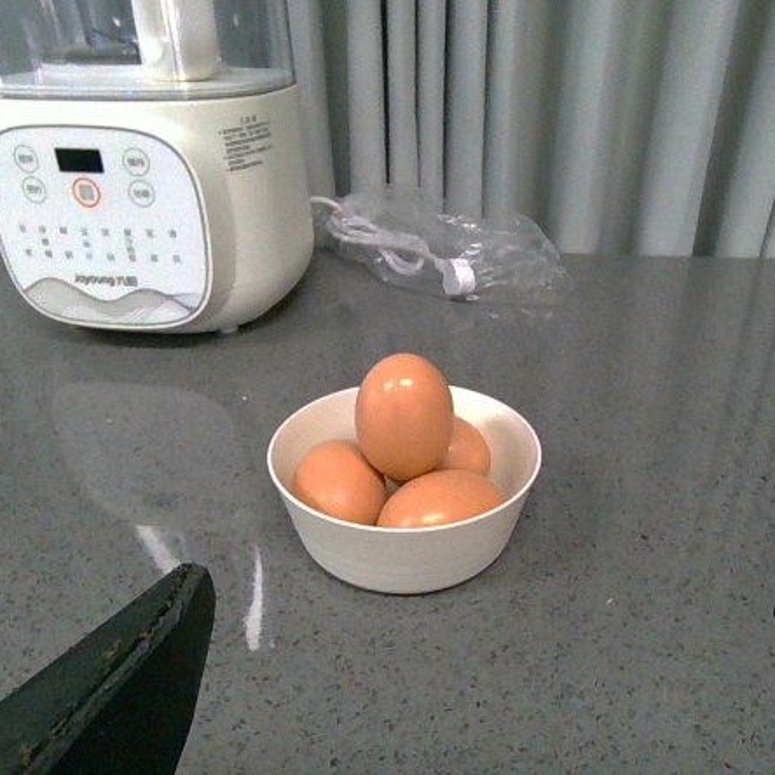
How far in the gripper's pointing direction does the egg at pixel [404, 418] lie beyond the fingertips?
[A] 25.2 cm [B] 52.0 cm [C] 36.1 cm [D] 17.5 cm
D
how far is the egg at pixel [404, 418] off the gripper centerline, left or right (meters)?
0.017 m to the left
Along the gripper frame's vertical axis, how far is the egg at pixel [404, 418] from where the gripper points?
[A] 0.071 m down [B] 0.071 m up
A
